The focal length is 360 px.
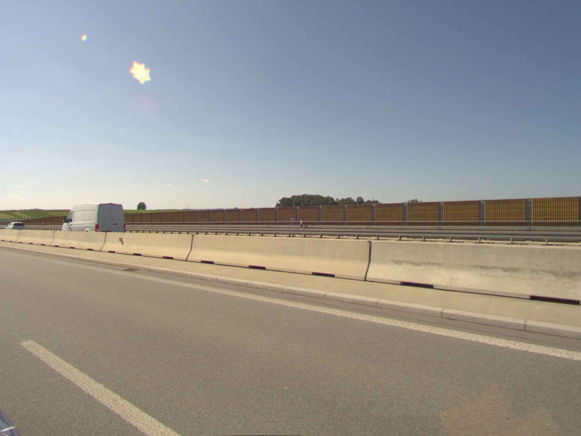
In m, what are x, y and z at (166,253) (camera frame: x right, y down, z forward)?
(-4.12, 1.13, 11.78)

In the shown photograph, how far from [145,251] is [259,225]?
16.7 meters

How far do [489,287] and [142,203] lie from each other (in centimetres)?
1880

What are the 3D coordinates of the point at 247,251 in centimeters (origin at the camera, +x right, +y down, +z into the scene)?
(-117, 86, 967)

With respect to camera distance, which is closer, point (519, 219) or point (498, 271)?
point (498, 271)

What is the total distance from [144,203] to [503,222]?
762 inches

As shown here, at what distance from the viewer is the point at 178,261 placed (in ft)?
36.6

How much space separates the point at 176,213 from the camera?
3602cm

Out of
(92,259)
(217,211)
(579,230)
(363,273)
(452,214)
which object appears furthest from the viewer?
(217,211)

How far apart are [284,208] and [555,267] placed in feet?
73.1

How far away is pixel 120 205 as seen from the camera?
65.3 feet

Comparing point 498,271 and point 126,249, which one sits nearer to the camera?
point 498,271

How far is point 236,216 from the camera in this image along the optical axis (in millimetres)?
30710

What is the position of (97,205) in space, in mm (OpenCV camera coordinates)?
(-11918, -759, 21569)

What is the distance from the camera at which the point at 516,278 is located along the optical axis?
6.00m

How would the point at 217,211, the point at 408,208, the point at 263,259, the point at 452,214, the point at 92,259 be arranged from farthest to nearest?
the point at 217,211 → the point at 408,208 → the point at 452,214 → the point at 92,259 → the point at 263,259

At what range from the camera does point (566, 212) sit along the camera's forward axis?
1755cm

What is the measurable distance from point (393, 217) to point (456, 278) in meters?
16.4

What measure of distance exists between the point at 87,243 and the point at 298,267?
11823 millimetres

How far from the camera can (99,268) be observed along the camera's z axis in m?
11.1

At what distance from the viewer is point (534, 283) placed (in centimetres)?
581

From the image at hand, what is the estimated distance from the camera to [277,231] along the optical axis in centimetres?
2625

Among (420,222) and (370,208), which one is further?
(370,208)
